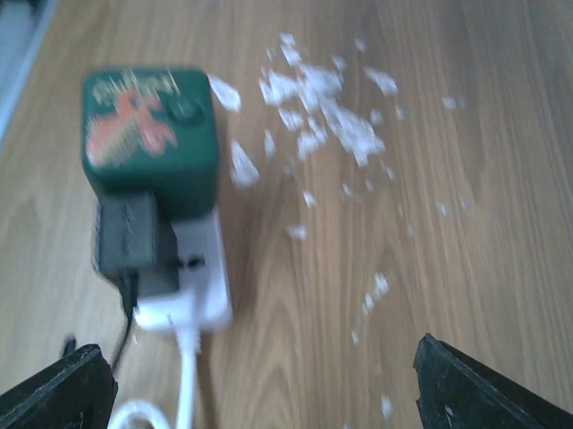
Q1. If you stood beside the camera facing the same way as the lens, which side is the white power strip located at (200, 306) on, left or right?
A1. left

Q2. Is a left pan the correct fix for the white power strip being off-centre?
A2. yes

